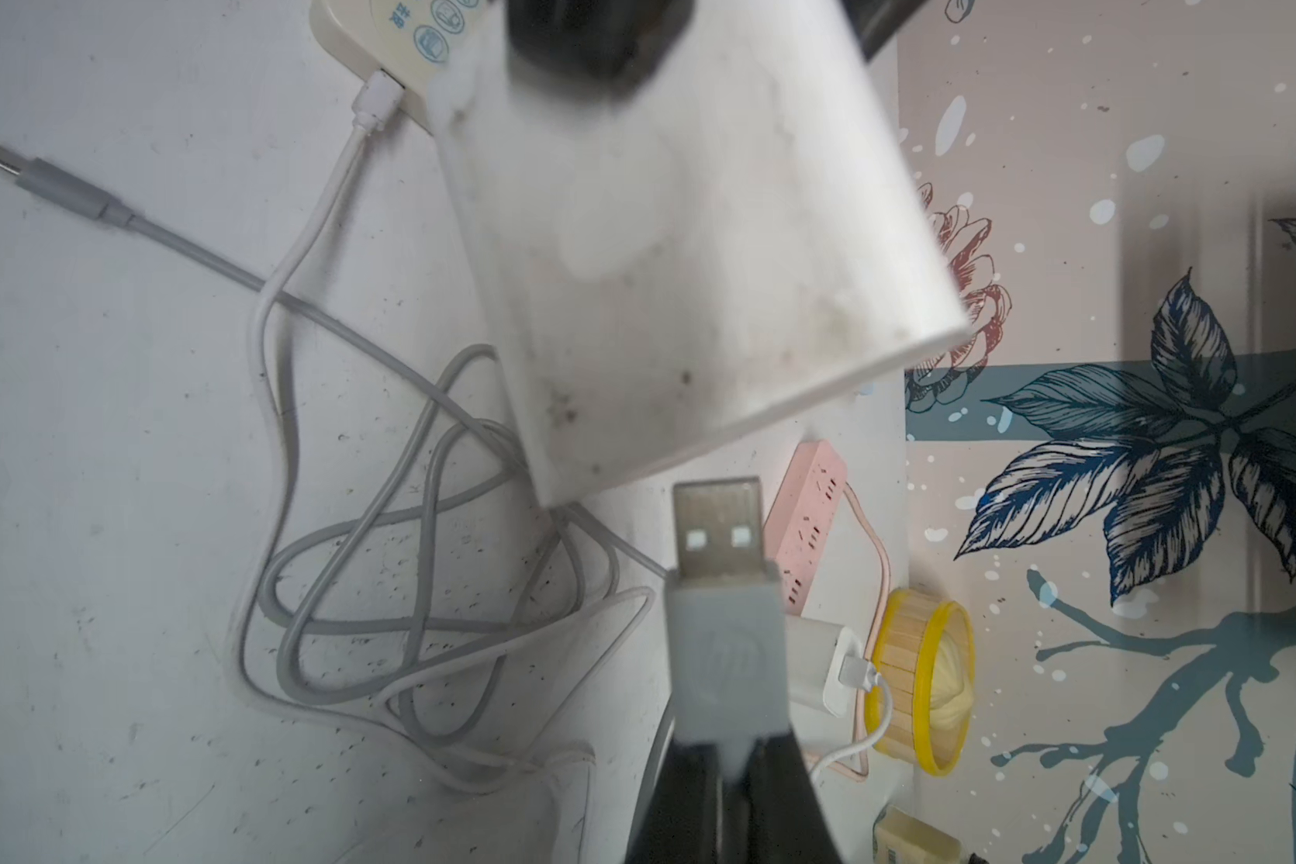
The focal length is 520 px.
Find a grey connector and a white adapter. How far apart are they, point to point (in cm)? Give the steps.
Grey connector: at (726, 616), depth ~ 6.9 cm
White adapter: at (400, 5), depth ~ 19.6 cm
Offset in the image plane ~ 20.5 cm
Depth offset = 19.6 - 6.9 = 12.7 cm
Distance = sqrt(offset in the image plane**2 + depth offset**2) = sqrt(20.5**2 + 12.7**2) = 24.1 cm
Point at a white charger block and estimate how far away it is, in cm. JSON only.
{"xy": [819, 641], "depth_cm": 32.8}
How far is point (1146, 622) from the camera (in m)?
0.556
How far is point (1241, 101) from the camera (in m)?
0.492
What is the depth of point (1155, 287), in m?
0.539
